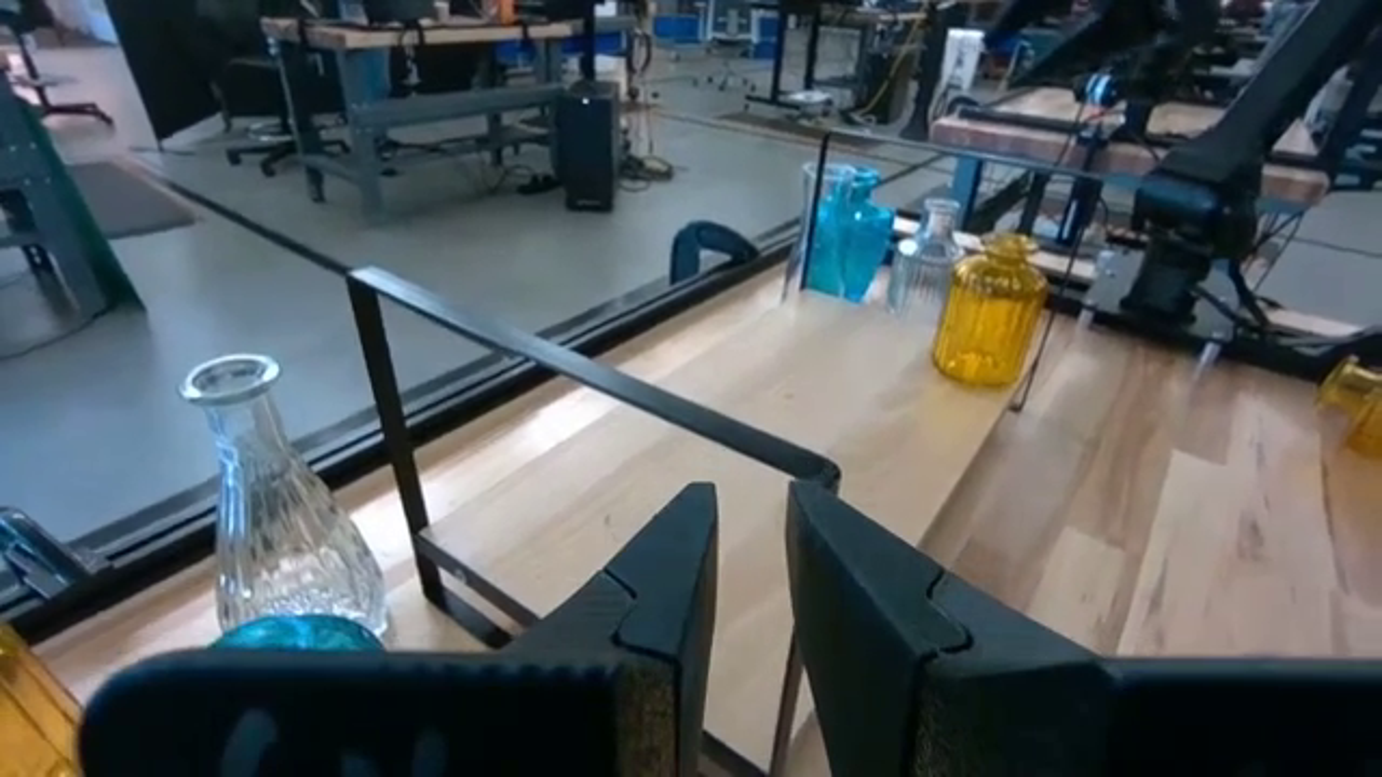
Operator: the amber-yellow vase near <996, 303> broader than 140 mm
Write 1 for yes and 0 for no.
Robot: 0
